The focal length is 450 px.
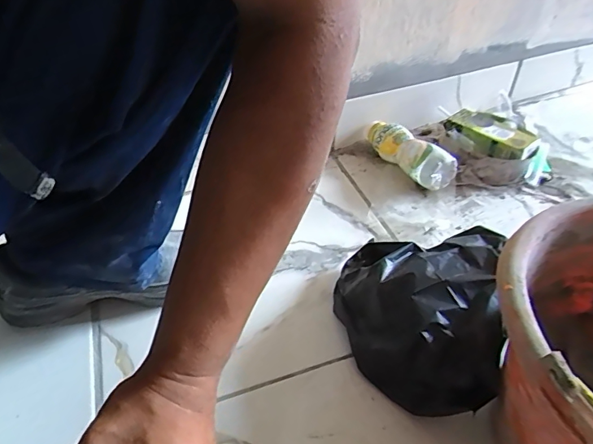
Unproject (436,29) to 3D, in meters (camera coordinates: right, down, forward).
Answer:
(0.238, -0.327, 0.762)

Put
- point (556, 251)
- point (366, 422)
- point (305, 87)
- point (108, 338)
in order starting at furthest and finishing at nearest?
1. point (108, 338)
2. point (366, 422)
3. point (556, 251)
4. point (305, 87)

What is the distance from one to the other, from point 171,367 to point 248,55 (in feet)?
0.627

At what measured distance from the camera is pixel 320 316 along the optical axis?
54.8 centimetres

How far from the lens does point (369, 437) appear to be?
43.9 cm

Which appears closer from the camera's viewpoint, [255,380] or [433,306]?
[433,306]

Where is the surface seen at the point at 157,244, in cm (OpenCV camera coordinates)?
(-14.7, 2.4, 47.3)

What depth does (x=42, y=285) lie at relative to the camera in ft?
1.591

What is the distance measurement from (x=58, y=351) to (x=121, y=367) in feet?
0.278

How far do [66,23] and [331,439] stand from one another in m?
0.407

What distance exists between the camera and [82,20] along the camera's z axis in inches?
9.66

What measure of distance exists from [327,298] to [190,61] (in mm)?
354

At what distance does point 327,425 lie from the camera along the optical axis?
449 mm

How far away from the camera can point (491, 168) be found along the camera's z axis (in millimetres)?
721

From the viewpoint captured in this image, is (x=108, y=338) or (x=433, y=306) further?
(x=108, y=338)

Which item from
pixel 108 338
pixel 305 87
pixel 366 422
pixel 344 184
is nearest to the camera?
pixel 305 87

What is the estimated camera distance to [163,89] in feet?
0.979

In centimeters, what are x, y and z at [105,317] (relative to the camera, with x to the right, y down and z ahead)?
(-23.3, 11.7, 54.7)

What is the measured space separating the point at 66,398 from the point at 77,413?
0.025m

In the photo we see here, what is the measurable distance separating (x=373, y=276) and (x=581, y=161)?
0.505m

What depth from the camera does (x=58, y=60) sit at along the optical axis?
0.255 m

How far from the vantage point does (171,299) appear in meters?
0.295

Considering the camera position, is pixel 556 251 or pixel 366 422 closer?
pixel 556 251
